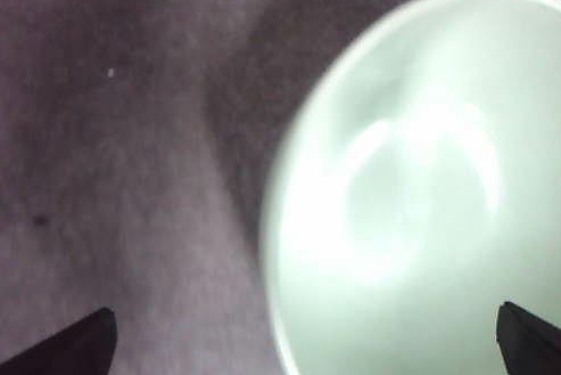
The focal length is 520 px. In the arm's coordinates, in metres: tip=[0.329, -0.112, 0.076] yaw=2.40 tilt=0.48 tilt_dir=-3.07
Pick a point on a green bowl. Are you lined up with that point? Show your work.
Green bowl: at (468, 165)
Spot straight below the gripper: (274, 293)
Gap right in the picture ~ 0.082 m
Gap up in the picture ~ 0.040 m
Picture right, in the arm's axes = (cos(yaw), sin(yaw)) = (cos(2.40), sin(2.40)) = (-0.737, 0.675)
Picture up, in the arm's axes = (-sin(yaw), cos(yaw)) = (-0.675, -0.737)
Move = gap right * picture right + gap up * picture up = 0.082 * (-0.737, 0.675) + 0.040 * (-0.675, -0.737) = (-0.087, 0.026) m
New position = tip + move = (0.329, -0.112) + (-0.087, 0.026) = (0.242, -0.086) m
Length of the move = sqrt((-0.087)**2 + 0.026**2) = 0.091 m
Lined up (within 0.02 m)? 0.091 >= 0.02, so no
